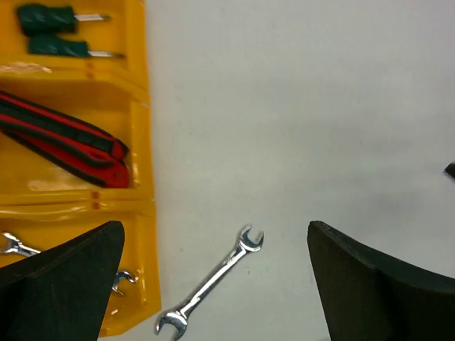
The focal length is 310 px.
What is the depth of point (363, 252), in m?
0.10
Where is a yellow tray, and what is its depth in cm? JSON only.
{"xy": [28, 198], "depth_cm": 25.6}
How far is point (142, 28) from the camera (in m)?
0.34
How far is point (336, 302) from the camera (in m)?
0.11
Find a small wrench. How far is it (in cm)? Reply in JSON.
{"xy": [176, 316], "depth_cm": 35.7}
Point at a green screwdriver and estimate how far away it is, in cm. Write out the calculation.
Pixel: (38, 19)
Edges: (18, 20), (101, 14)
Size in pixels = sqrt((101 - 18)^2 + (20 - 14)^2) = 83 px
Actual size: about 8.5 cm
Distance from the camera = focal length * actual size / size in pixels = 310 * 8.5 / 83 = 31.7 cm
